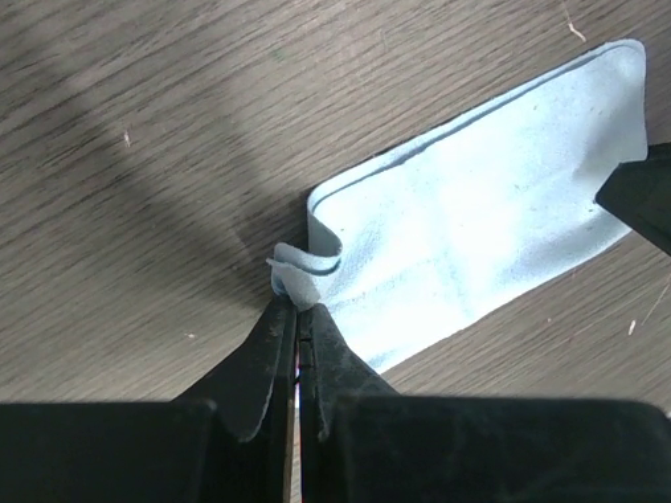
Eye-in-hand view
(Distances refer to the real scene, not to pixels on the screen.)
Prompt: Quick check: how far is the point at x=649, y=227 from the point at x=612, y=151? Use a full sentence.
Response: As the crow flies, the point at x=649, y=227 to the point at x=612, y=151 is 25 millimetres.

Prompt: Quick check: how far is the point at x=496, y=150 from the point at x=62, y=125? Use a full sentence.
Response: As the crow flies, the point at x=496, y=150 to the point at x=62, y=125 is 104 millimetres.

Prompt: Quick check: how far is the point at x=131, y=277 from the point at x=179, y=205? Use a full sentence.
Response: As the crow flies, the point at x=131, y=277 to the point at x=179, y=205 is 21 millimetres.

Prompt: How much more distant from the viewpoint is the point at x=612, y=151 than the point at x=179, y=205? Use a full sentence.
Response: The point at x=612, y=151 is farther from the camera than the point at x=179, y=205 by 46 millimetres.

